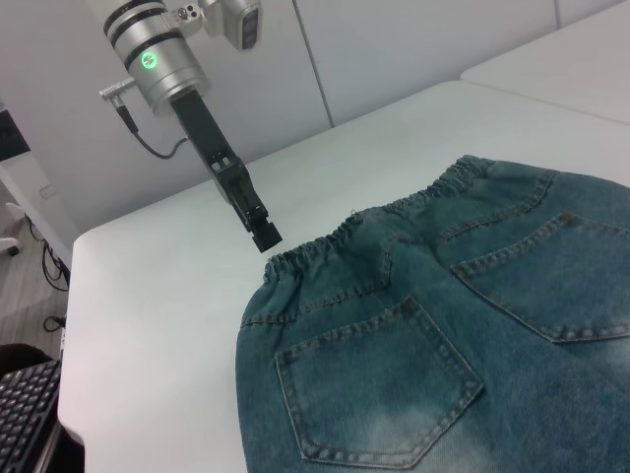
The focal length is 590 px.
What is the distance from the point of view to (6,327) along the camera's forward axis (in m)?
2.120

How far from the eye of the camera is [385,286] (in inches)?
17.81

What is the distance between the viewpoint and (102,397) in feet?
1.592

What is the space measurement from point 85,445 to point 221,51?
53.3 cm

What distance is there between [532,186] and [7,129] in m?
1.360

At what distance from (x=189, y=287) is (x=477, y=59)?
595mm

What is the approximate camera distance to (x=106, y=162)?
81.7cm

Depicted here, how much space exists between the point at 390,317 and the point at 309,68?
1.700ft

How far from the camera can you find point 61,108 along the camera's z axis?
2.517 ft

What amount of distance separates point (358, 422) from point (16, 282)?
8.005ft

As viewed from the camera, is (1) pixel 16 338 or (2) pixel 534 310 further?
(1) pixel 16 338

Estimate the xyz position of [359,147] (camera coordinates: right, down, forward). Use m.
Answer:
(0.051, -0.122, 0.796)

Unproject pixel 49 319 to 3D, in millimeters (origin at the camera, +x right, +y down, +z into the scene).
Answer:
(-933, 279, 2066)

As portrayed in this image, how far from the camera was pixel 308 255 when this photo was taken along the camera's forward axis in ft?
1.651

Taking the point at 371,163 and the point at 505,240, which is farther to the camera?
the point at 371,163

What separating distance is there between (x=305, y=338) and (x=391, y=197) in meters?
0.256

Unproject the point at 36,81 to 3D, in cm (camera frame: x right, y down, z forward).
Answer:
(-35.1, -19.4, 74.3)

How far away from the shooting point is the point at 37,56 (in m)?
0.731

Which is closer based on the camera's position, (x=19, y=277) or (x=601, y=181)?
(x=601, y=181)

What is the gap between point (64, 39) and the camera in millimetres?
733

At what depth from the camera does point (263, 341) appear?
17.07 inches

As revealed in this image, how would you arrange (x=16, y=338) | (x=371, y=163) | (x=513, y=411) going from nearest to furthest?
(x=513, y=411)
(x=371, y=163)
(x=16, y=338)

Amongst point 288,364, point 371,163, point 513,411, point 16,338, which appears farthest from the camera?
point 16,338
